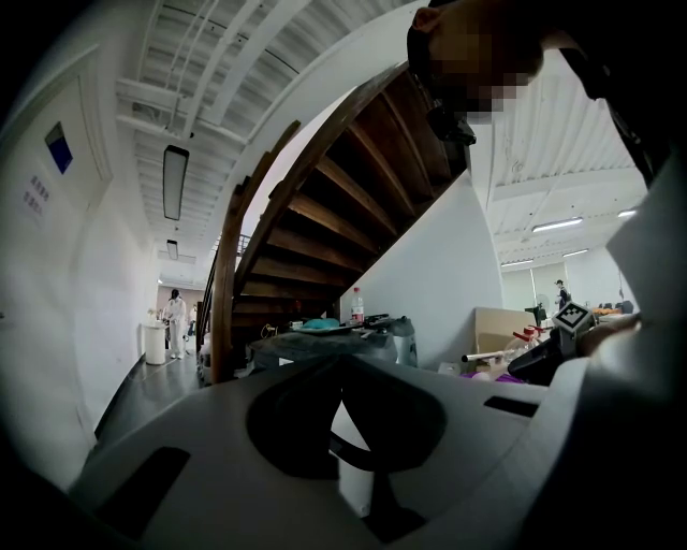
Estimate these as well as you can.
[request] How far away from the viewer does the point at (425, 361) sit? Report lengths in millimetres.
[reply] 1348 millimetres.
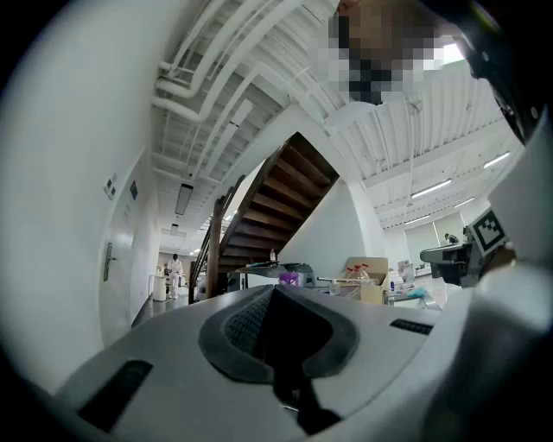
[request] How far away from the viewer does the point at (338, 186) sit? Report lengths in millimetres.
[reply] 2117 millimetres.
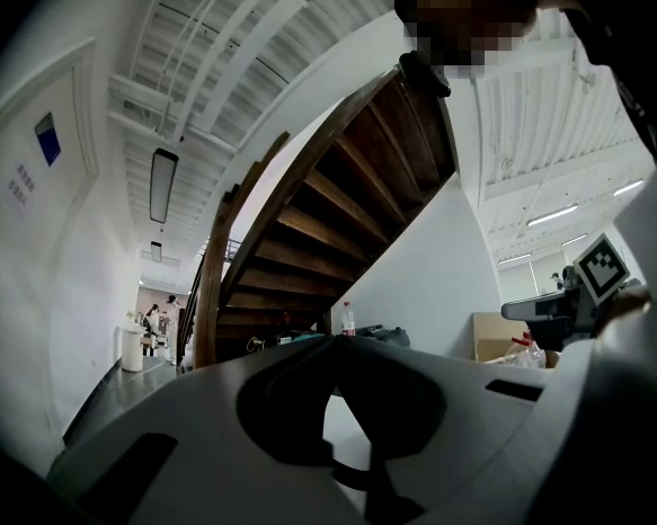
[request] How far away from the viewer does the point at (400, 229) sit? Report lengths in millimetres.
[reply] 1628 millimetres.
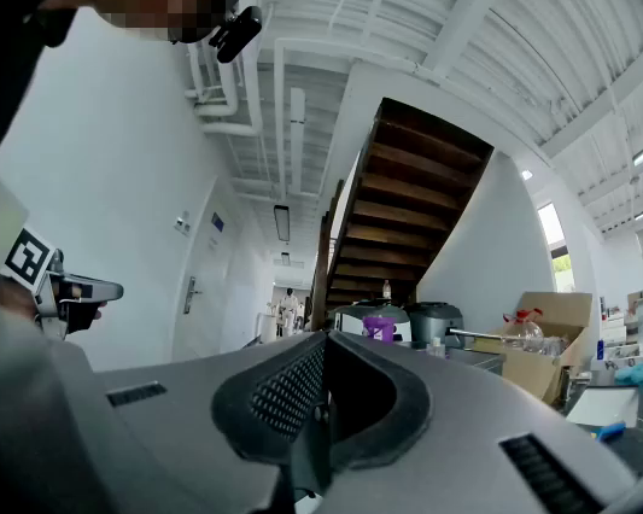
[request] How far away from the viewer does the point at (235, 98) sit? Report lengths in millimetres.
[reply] 931 millimetres.
